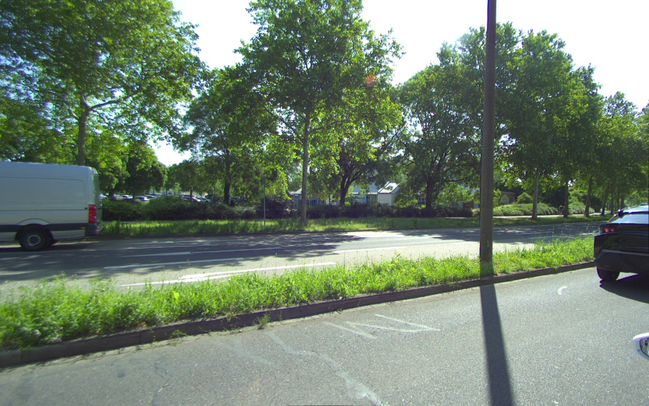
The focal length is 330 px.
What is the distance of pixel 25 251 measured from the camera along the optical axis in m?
10.2

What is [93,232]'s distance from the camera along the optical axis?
10762 millimetres

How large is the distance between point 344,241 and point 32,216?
1052 cm

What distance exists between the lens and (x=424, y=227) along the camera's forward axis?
23775mm

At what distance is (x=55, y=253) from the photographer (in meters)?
9.91

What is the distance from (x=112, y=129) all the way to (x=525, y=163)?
1475 inches

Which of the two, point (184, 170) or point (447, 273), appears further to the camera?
point (184, 170)

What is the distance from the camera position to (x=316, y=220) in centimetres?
2532

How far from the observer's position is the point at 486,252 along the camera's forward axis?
26.1 feet

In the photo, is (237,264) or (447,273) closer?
(447,273)

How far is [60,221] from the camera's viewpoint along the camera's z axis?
33.8ft

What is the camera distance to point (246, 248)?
1169cm

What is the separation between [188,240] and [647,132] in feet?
155

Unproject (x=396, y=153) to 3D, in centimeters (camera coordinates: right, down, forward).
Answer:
(993, -714, 4776)

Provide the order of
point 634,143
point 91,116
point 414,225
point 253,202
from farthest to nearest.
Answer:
point 634,143 > point 253,202 > point 414,225 > point 91,116

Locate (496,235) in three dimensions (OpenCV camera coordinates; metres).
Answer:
(9.20, 1.57, 18.10)

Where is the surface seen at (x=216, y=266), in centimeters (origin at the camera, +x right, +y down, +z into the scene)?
(-278, 147, 837)

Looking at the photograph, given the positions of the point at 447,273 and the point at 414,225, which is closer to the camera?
the point at 447,273

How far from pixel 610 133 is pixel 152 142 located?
48246 mm

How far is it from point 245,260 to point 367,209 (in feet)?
84.3

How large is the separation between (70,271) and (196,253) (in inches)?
134

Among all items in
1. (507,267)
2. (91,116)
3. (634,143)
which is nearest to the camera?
(507,267)

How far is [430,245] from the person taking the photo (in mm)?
12879
